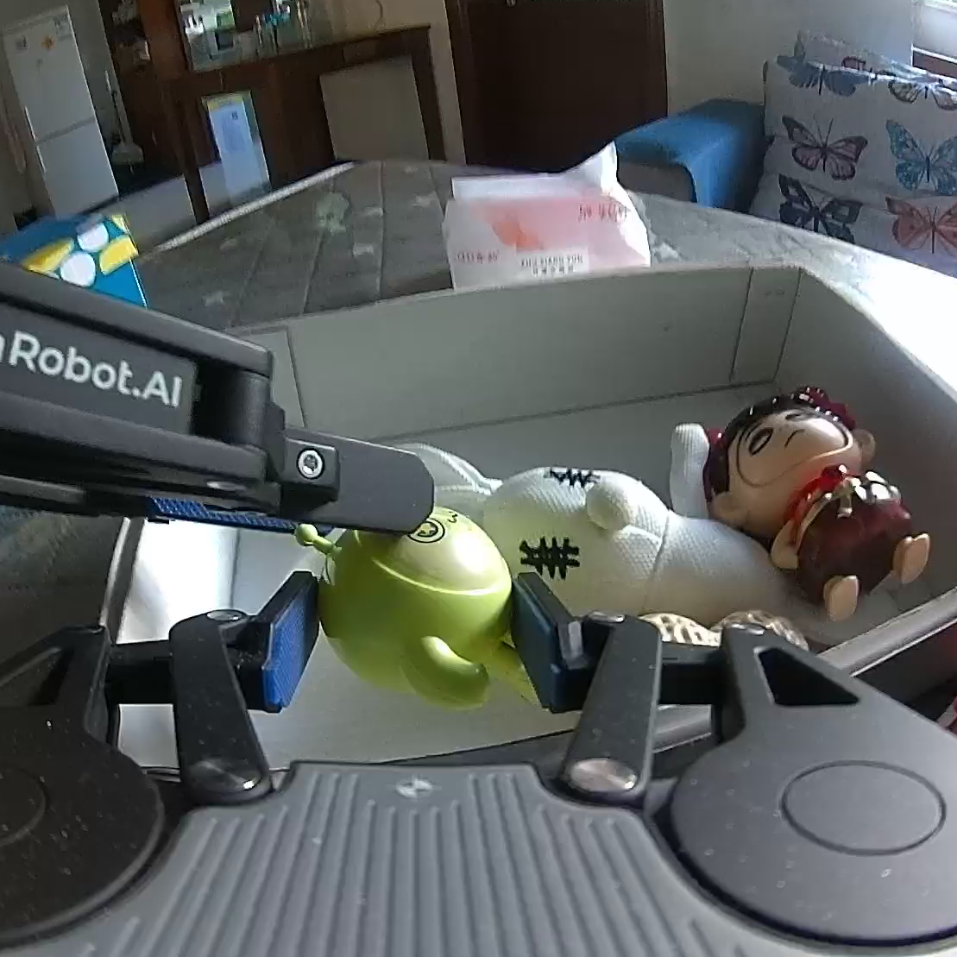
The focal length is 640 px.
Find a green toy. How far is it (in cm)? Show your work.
Position in the image: (414, 602)
Edges: (324, 634), (510, 596)
Span in the image = √((510 − 324)² + (634 − 596)²) = 190 px
Actual span ≈ 3.9 cm
Depth = focal length × actual span / span in the image = 640 × 3.9 / 190 = 13.1 cm
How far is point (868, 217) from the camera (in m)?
1.07
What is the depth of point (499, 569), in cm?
13.0
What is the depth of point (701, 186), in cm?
109.0
